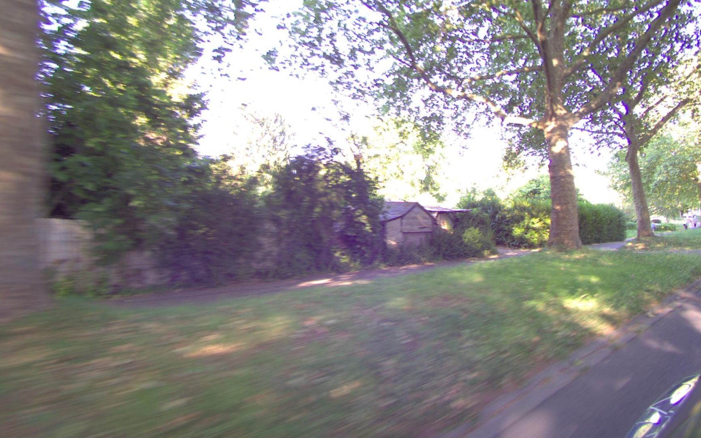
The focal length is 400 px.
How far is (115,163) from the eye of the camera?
35.6 feet

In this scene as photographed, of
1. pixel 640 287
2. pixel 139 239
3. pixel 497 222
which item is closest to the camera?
pixel 640 287

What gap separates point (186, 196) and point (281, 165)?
3.55 meters

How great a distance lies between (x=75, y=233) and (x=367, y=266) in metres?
8.71

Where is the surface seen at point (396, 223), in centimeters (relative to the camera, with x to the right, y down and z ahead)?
(179, 17, 1606)

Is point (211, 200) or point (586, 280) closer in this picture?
point (586, 280)

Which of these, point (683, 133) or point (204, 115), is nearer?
point (204, 115)

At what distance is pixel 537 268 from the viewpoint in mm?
8792

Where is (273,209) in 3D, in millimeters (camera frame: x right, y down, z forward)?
(-2116, -267, 11031)

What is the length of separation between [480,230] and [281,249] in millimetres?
11308

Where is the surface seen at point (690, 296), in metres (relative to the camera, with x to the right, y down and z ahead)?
(6.12, 1.34, 7.51)

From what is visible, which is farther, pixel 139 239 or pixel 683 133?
pixel 683 133

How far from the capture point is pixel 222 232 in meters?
10.0

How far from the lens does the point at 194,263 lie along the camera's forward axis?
10.2 m

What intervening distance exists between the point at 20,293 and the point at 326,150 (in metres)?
9.90

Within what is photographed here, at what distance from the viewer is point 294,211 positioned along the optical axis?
12549mm

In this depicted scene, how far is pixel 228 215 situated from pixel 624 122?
2223 cm

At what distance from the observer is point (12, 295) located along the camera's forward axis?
7.85 meters

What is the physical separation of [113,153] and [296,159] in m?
5.10

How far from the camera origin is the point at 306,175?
42.0 ft

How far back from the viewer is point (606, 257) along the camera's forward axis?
11.3 metres

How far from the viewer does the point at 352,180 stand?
1500cm

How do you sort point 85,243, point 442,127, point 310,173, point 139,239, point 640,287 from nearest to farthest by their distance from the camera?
1. point 640,287
2. point 85,243
3. point 139,239
4. point 310,173
5. point 442,127
